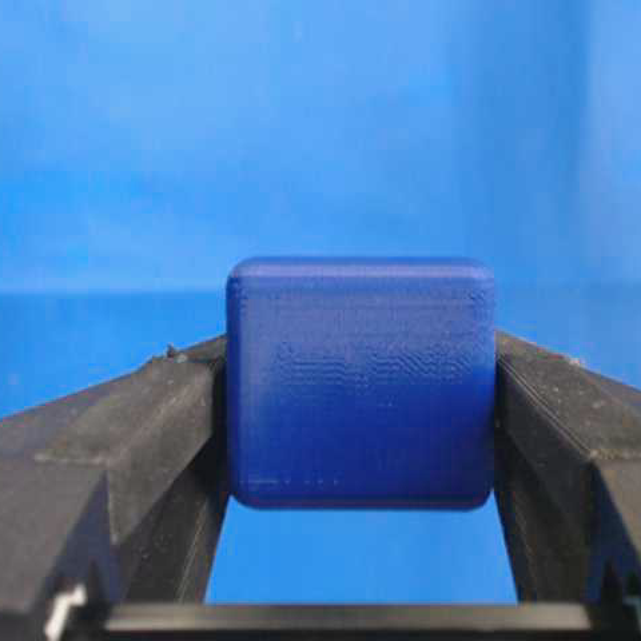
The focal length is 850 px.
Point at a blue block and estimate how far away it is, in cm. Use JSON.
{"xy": [362, 382], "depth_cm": 13.5}
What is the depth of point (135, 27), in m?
0.42
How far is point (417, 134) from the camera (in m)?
0.41
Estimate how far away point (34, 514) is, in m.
0.09
